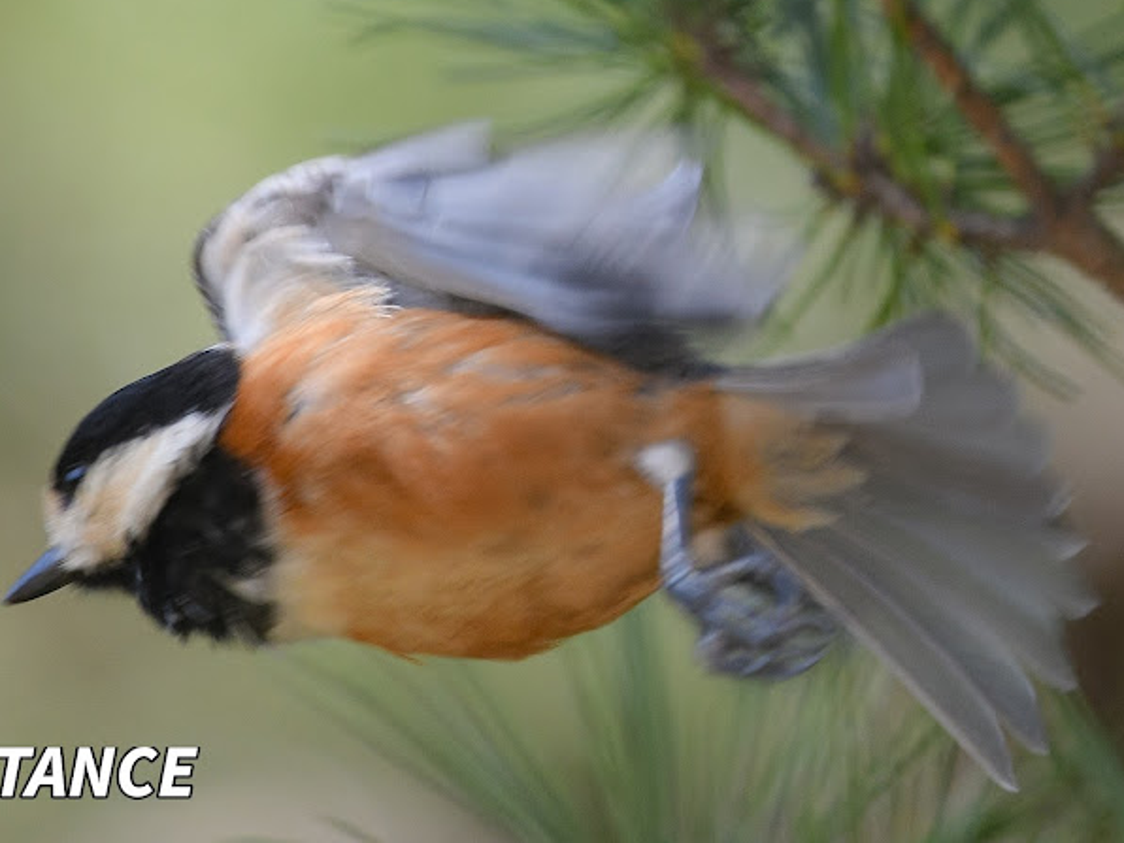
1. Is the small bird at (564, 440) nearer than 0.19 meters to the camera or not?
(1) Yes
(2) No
(2)
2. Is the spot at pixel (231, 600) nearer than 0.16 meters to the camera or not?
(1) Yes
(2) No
(2)
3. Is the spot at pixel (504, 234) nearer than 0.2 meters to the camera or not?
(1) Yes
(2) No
(2)
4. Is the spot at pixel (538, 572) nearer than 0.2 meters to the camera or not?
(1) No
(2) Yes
(1)
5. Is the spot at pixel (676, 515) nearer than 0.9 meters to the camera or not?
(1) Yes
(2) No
(1)
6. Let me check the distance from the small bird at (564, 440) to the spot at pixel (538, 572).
19 millimeters
